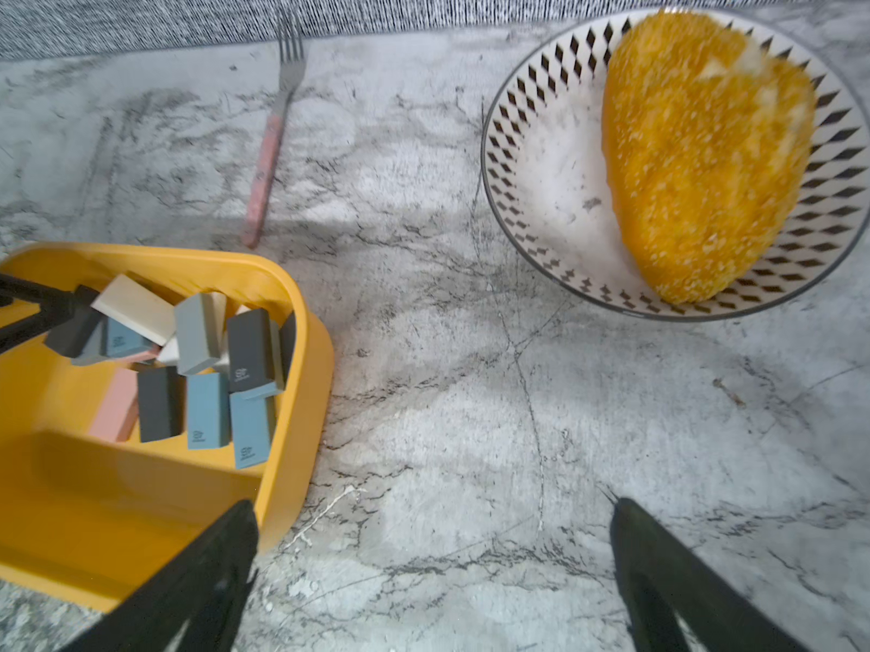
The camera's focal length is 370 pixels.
The bowl at 547,169 appears at a camera distance of 10 inches.
Along the gripper's own axes, the pink fork at 263,181 is offset from the fingertips by 6 inches left, 2 inches up and 10 inches forward.
For the TCP to aim directly at the bowl at 547,169, the required in-plane correction is 3 inches right and 2 inches up.
